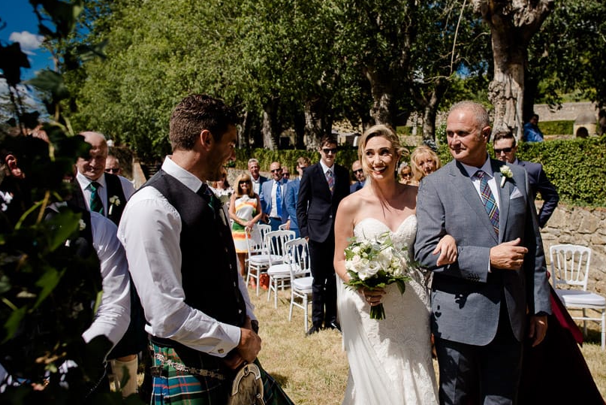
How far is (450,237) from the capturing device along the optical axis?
298 cm

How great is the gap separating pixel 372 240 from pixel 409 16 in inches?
585

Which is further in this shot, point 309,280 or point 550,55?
point 550,55

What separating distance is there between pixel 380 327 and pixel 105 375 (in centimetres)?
199

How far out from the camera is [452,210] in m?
3.11

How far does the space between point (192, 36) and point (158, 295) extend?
24.5 m

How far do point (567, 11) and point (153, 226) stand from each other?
2091 cm

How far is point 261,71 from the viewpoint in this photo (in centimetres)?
1853

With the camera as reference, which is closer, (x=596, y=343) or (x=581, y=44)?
(x=596, y=343)

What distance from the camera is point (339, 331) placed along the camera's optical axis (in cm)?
685

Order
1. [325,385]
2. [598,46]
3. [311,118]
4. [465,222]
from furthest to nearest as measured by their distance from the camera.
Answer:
[311,118]
[598,46]
[325,385]
[465,222]

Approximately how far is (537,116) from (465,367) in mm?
16124

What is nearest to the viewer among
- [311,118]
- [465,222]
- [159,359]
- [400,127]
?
[159,359]

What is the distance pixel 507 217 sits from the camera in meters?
3.03

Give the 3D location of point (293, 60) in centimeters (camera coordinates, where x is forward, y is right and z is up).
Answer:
(1798, -36, 525)

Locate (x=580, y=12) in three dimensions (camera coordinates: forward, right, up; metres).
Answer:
(18.30, 10.55, 7.21)

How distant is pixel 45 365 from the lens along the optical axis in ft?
3.58

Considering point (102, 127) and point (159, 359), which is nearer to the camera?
point (159, 359)

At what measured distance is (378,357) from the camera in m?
3.56

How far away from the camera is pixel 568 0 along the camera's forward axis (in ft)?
59.7

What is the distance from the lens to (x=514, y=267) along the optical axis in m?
2.85

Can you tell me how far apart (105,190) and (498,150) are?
4237mm

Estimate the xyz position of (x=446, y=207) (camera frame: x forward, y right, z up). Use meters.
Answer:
(3.14, 0.94, -0.03)
